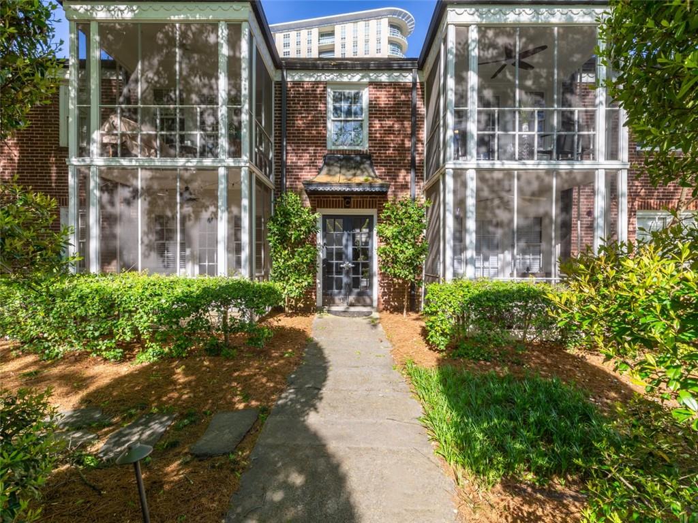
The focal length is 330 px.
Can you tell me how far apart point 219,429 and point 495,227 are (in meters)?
8.65

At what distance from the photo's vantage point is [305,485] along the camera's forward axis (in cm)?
252

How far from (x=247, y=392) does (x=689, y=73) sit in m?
4.58

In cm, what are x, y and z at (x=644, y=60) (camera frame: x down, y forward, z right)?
(-110, 180, 161)

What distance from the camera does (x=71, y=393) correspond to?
4105mm

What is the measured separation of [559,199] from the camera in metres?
9.30

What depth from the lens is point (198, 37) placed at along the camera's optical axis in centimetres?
753

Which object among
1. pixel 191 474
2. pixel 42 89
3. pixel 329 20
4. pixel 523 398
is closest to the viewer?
pixel 42 89

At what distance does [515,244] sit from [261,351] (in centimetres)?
546

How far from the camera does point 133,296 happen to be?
511 cm

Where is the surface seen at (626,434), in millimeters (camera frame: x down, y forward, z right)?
(1355, 2592, 2178)

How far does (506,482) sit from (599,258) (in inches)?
74.7

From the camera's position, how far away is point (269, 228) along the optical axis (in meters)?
8.00

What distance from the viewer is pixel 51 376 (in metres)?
4.61

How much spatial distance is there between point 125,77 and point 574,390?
11.2 meters

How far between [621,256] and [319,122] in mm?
8250

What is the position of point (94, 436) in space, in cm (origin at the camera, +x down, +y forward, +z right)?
(168, 316, -243)

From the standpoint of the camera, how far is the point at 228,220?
7004mm

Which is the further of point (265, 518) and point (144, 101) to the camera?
point (144, 101)

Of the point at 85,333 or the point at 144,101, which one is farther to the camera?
the point at 144,101

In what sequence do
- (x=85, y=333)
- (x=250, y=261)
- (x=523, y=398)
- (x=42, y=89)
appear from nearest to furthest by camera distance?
(x=42, y=89)
(x=523, y=398)
(x=85, y=333)
(x=250, y=261)

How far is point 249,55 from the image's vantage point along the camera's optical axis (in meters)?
7.02

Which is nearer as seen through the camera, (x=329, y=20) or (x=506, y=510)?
(x=506, y=510)
